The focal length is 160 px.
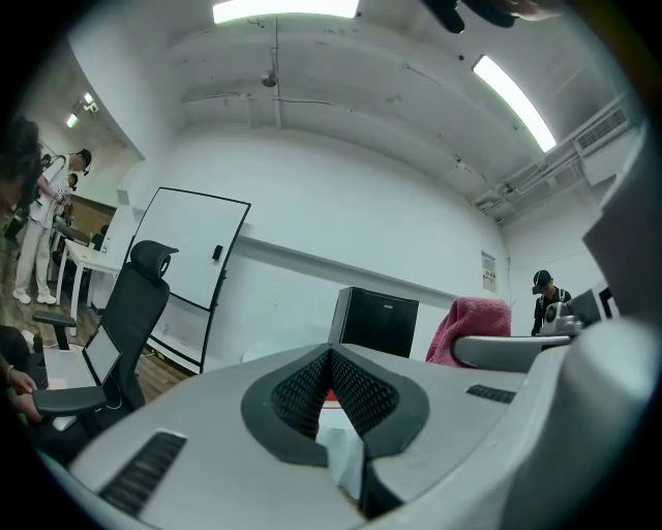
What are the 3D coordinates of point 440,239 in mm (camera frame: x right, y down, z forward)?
(1251, -303, 1571)

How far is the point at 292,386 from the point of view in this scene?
6.3cm

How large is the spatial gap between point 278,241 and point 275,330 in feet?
2.454

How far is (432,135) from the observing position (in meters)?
1.372

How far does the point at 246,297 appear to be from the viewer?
1.237 metres

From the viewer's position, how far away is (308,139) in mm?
1554

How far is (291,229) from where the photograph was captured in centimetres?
128.3

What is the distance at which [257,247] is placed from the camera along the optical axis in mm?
1334

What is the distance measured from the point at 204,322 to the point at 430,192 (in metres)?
2.892

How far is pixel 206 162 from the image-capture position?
4.225 feet

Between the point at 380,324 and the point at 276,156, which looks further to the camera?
the point at 276,156

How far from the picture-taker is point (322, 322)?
129.4 cm

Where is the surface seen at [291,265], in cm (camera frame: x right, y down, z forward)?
(-35.6, -0.4, 135.7)

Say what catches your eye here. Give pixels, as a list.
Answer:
- book [330, 399]

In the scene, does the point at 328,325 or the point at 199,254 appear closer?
the point at 199,254

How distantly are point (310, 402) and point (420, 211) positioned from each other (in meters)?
1.968

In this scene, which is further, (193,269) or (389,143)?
(389,143)

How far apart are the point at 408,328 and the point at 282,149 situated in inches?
79.46
